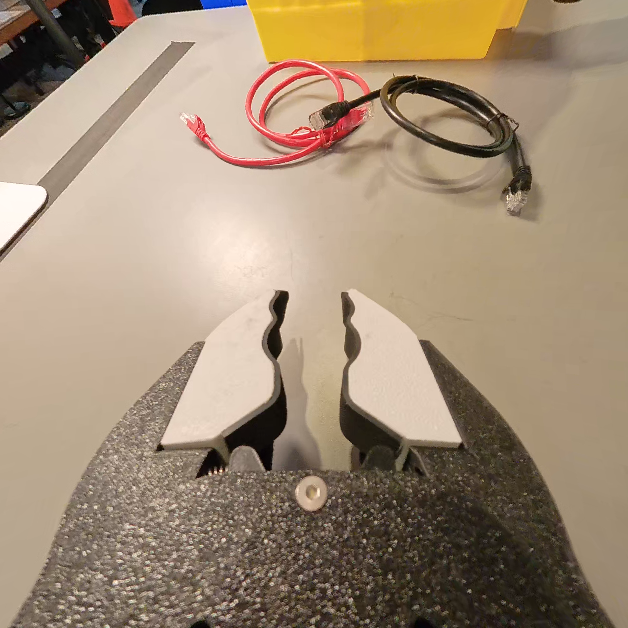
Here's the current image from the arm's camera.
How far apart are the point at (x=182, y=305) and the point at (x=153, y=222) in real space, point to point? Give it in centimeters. 10.5 cm
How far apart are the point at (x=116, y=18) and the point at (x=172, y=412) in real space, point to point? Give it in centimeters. 472.8 cm
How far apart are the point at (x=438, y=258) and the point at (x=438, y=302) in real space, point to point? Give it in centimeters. 3.6 cm
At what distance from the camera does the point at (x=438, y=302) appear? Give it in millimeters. 175 mm
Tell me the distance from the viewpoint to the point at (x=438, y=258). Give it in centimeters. 19.0 cm
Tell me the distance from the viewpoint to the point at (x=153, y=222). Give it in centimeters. 24.8 cm
